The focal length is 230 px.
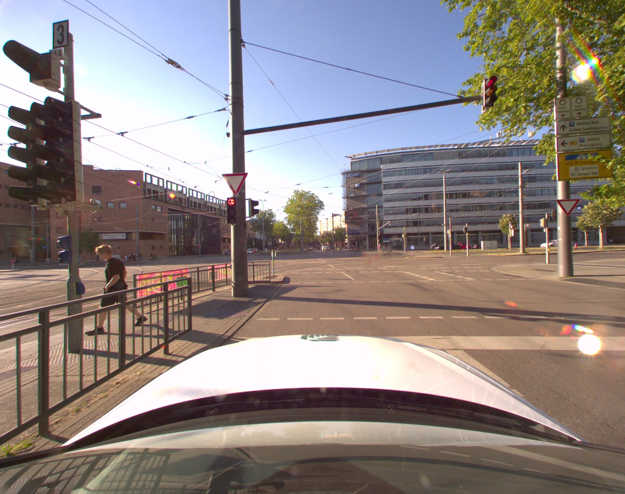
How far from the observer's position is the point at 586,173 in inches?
392

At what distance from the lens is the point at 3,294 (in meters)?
9.97

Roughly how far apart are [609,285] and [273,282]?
1221cm

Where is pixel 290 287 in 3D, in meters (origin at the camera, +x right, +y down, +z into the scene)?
(-1.01, 1.60, 9.09)

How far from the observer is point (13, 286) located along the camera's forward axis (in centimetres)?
1275

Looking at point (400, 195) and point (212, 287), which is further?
point (400, 195)

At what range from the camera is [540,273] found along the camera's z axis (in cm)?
1157

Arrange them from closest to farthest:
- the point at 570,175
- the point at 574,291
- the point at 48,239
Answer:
the point at 574,291 < the point at 570,175 < the point at 48,239

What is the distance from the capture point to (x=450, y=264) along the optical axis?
17360 mm

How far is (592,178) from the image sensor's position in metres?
10.0

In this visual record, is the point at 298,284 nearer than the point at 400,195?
Yes

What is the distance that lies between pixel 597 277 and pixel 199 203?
82.2 metres

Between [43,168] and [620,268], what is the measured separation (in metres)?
21.4

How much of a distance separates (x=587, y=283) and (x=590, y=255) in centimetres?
1985

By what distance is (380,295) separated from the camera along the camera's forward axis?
7147 millimetres

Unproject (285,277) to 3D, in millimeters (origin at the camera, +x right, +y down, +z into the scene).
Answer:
(-1603, 1635, 12097)

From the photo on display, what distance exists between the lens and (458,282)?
31.2ft

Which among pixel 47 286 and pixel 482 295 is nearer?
pixel 482 295

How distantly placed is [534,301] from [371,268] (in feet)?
31.5

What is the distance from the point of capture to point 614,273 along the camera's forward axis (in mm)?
10231

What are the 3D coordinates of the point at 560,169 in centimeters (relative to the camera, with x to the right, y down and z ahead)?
(1052, -323, 1008)

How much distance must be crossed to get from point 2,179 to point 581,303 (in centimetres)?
8576

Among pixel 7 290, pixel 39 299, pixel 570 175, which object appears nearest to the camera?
pixel 39 299
